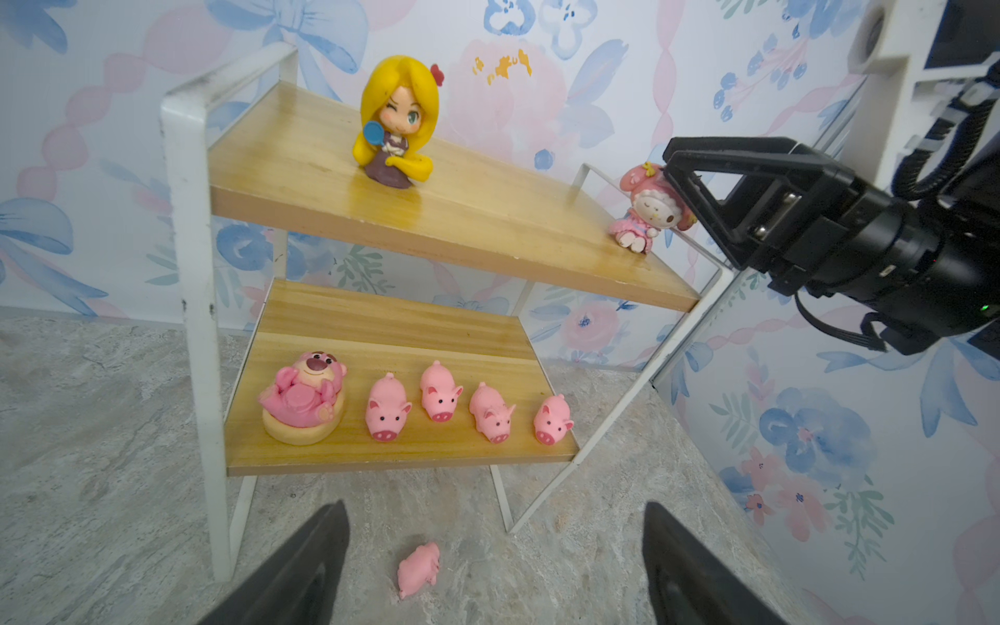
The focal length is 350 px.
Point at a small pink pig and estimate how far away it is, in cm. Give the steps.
Pixel: (387, 411)
Edges: (368, 400), (407, 415)
Size in pixels = sqrt((407 - 368)**2 + (415 - 400)**2) = 42 px
Physical size ~ 3.1 cm
Depth = focal length * physical size / size in pixels = 350 * 3.1 / 42 = 25.8 cm
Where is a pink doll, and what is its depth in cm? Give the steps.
Pixel: (658, 211)
Edges: (621, 180), (658, 234)
Size in pixels = sqrt((658 - 621)**2 + (234 - 180)**2) = 65 px
Physical size ~ 4.7 cm
Depth = focal length * physical size / size in pixels = 350 * 4.7 / 65 = 25.3 cm
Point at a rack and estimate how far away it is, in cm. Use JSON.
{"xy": [495, 217], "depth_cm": 21.3}
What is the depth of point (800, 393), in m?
0.61
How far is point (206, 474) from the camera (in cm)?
21.5
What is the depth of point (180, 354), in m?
0.43
